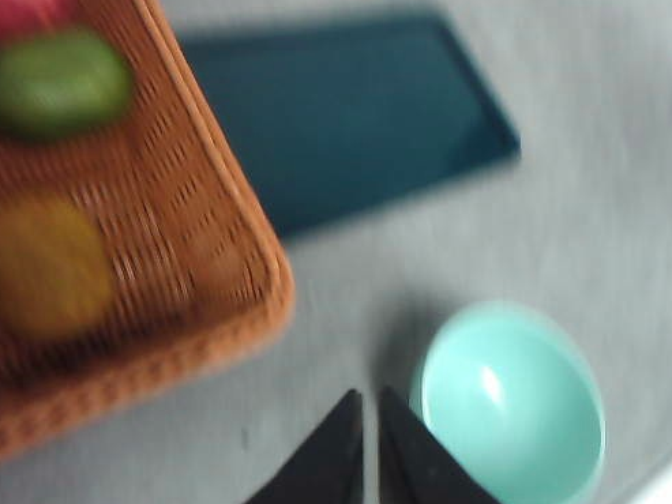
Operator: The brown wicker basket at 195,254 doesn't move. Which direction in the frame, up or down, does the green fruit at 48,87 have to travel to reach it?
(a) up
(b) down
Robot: b
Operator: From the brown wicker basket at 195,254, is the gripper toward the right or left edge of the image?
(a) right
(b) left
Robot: a
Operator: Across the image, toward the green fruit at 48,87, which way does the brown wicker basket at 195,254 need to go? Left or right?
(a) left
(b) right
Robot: a
